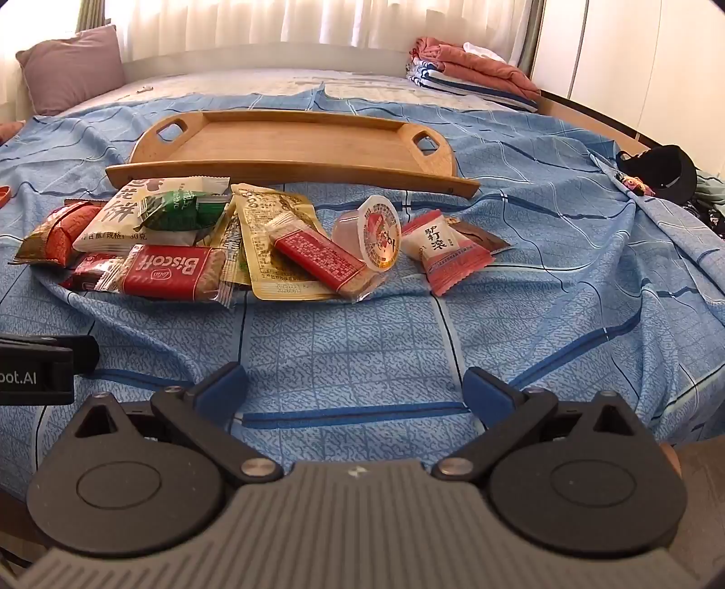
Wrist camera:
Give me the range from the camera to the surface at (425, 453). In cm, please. 11.8 centimeters
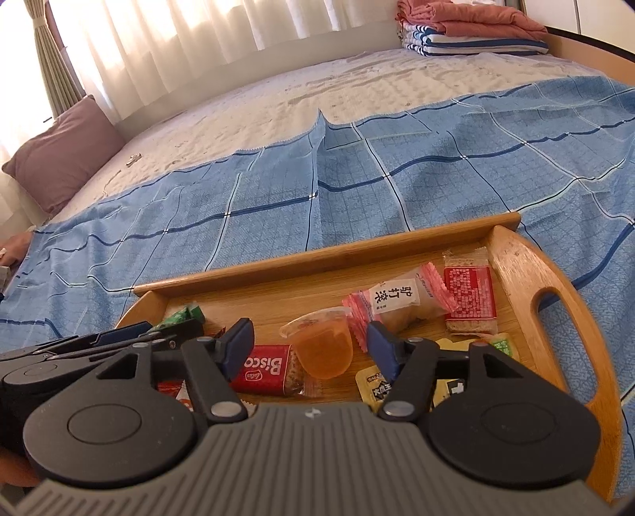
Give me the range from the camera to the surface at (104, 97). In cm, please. 113.1 centimeters
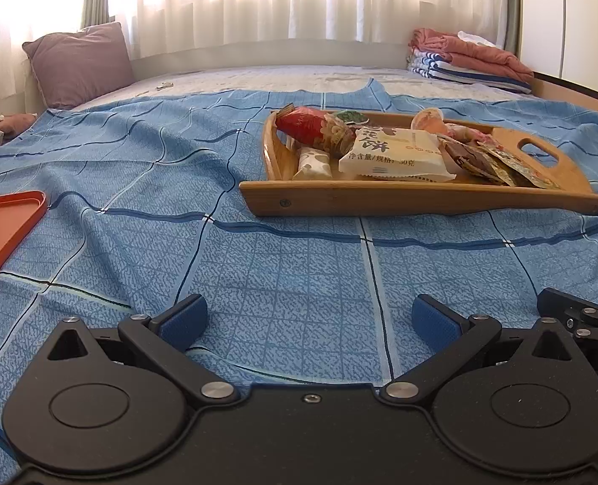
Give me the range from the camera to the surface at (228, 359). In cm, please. 12.8 centimeters
